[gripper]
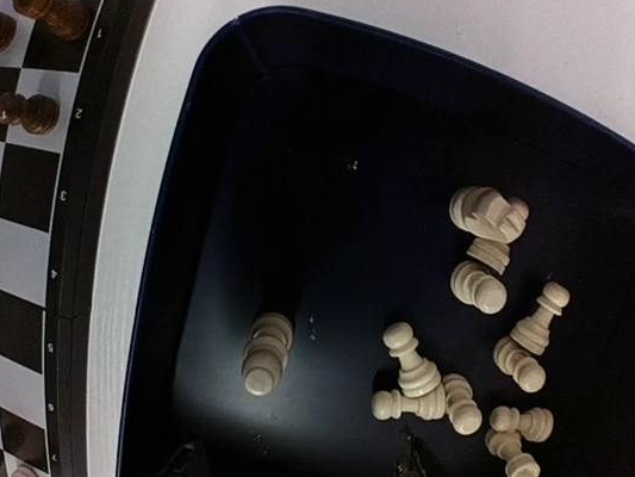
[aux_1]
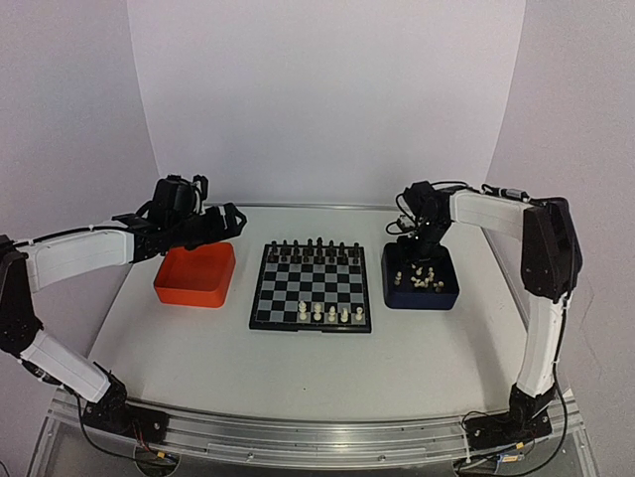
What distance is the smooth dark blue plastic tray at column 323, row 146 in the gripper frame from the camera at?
0.145 m

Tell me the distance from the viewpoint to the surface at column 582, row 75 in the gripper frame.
0.141 m

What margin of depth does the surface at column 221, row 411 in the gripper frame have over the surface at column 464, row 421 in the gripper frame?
0.028 m

